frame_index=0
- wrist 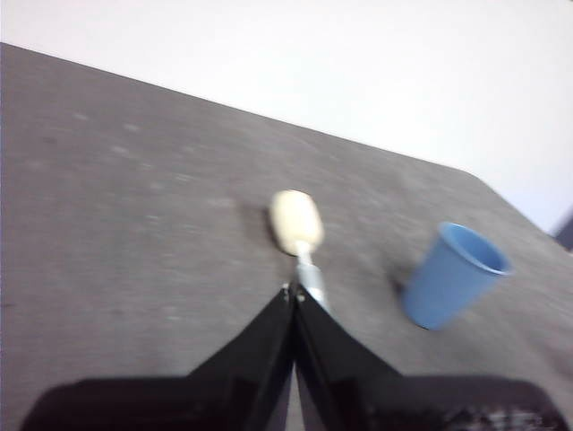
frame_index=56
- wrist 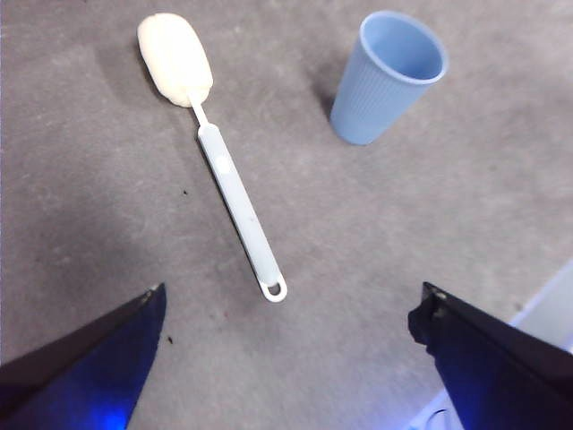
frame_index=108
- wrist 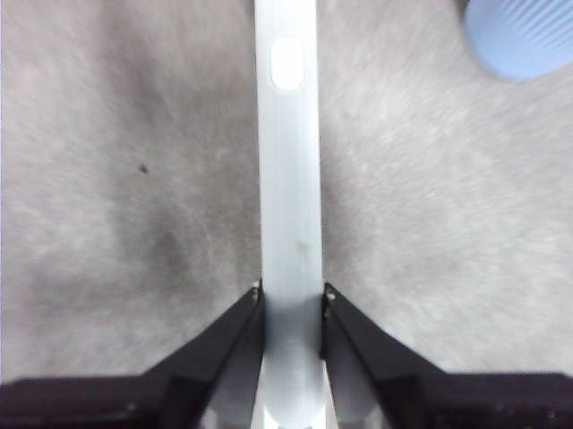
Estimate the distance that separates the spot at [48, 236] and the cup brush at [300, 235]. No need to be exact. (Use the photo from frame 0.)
Estimated: 244mm.

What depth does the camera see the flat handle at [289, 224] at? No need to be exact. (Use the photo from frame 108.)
The camera is 116mm from the flat handle at [289, 224].

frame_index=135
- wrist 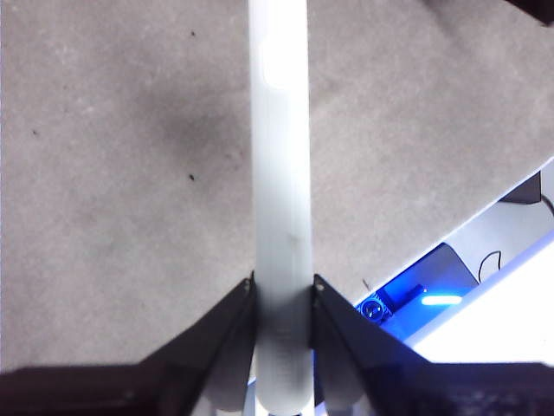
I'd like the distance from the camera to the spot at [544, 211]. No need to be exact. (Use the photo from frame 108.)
Its depth is about 205mm.

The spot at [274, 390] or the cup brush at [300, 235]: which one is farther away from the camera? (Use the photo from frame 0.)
The cup brush at [300, 235].

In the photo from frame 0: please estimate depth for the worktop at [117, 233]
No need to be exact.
It's about 391mm away.

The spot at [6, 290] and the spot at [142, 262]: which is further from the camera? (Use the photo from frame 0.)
The spot at [142, 262], it's more distant.

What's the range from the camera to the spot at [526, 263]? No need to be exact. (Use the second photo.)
About 419mm.

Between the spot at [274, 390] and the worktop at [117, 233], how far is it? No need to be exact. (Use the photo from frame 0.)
Straight line: 340mm.

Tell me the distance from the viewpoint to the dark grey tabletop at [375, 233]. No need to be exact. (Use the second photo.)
Depth: 385mm.

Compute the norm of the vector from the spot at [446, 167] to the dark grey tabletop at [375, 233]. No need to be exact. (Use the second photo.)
132mm

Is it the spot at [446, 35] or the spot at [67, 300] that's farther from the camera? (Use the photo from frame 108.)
The spot at [446, 35] lies farther out.

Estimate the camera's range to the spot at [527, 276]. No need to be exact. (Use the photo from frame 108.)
Roughly 199mm from the viewpoint.

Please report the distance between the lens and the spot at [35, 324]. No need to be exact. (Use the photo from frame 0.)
About 284mm.

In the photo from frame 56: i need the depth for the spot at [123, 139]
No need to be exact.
357mm from the camera.

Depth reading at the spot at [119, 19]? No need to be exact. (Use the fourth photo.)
It's 323mm away.

